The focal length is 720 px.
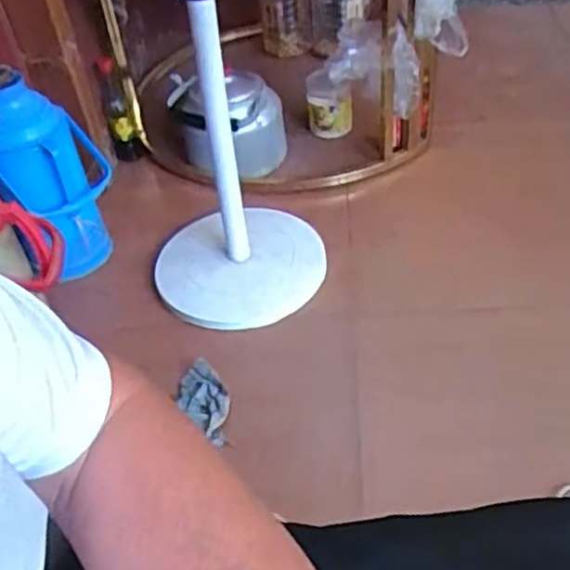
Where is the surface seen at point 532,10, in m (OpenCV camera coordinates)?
(0.604, -0.670, 1.720)

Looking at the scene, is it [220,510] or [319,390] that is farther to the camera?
[319,390]

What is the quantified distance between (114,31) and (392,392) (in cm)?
89.3

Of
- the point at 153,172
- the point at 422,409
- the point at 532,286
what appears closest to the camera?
the point at 422,409

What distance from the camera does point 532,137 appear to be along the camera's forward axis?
4.997 feet

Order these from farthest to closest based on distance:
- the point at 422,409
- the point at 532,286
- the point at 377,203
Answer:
the point at 377,203 → the point at 532,286 → the point at 422,409

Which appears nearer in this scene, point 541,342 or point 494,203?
point 541,342

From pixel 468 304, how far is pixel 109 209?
75.8cm

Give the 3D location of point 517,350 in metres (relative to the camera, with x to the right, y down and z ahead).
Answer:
(0.364, 0.102, 1.110)

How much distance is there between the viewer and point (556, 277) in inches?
46.55

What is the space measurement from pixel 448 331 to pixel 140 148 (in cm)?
76.8

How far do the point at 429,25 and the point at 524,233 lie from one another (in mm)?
424

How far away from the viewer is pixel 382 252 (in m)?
1.29

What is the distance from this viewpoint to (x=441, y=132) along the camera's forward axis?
59.68 inches

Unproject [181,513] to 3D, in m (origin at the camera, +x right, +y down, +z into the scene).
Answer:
(-0.048, 0.107, 0.339)

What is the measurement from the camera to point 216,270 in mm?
1236

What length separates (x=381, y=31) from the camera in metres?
1.23

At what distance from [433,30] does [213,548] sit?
1080mm

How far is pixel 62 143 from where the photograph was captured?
3.793ft

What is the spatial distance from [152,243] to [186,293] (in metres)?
0.26

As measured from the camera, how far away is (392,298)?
3.944 ft

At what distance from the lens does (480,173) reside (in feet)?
5.00

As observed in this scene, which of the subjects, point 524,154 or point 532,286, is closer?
point 532,286
